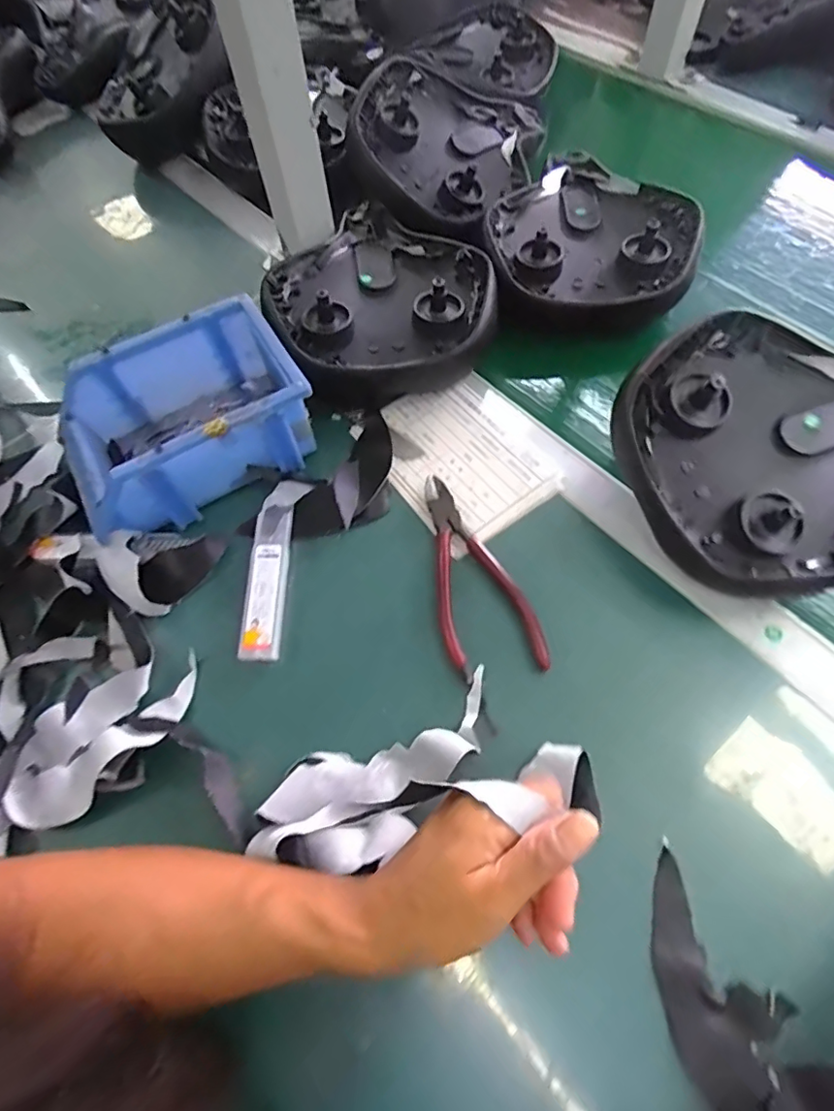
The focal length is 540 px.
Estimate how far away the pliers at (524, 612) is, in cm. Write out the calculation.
Edges: (428, 479), (545, 672)
Physical size across the view ~ 15.8 cm
Size in the image = sqrt((545 - 428)**2 + (672 - 479)**2) = 226 px
Distance from the camera = focal length * physical size / size in the image = 540 * 15.8 / 226 = 37.8 cm
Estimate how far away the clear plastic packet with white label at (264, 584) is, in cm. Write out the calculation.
Edges: (274, 505), (255, 661)
Physical size across the view ~ 11.1 cm
Size in the image = sqrt((274 - 255)**2 + (661 - 505)**2) = 157 px
Distance from the camera = focal length * physical size / size in the image = 540 * 11.1 / 157 = 38.2 cm
